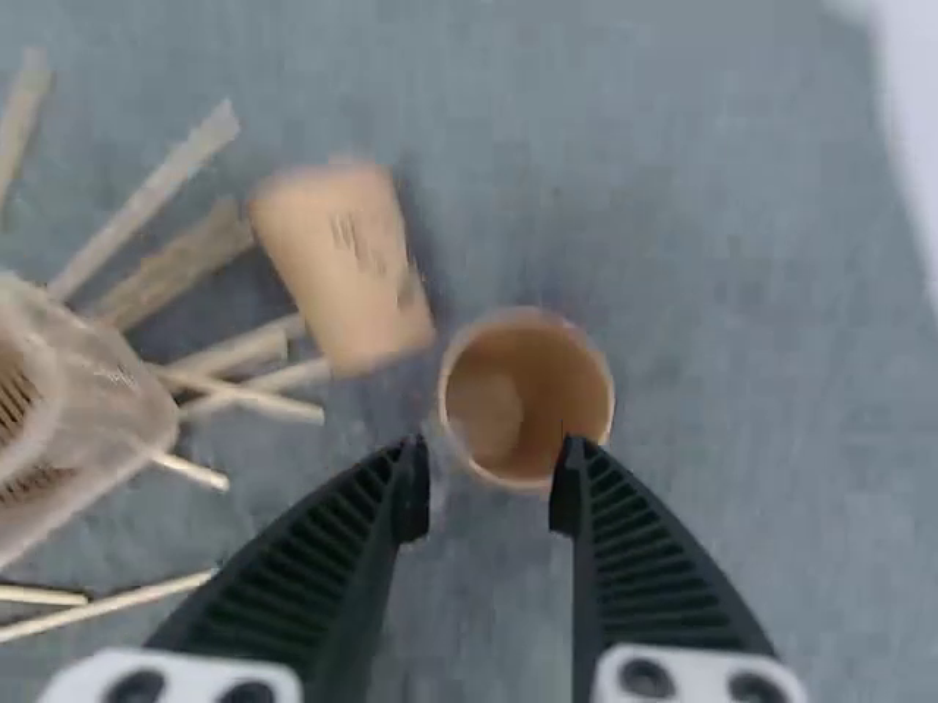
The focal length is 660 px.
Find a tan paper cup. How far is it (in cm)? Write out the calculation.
Pixel: (327, 220)
Endpoints: (285, 284), (406, 248)
Size in pixels = √((406 - 285)² + (284 - 248)²) = 126 px
Physical size ≈ 5.7 cm
Distance from the camera = focal length · physical size / size in pixels = 660 · 5.7 / 126 = 29.9 cm
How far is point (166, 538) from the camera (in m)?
0.296
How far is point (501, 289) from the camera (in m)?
0.370
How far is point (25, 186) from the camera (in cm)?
31.7
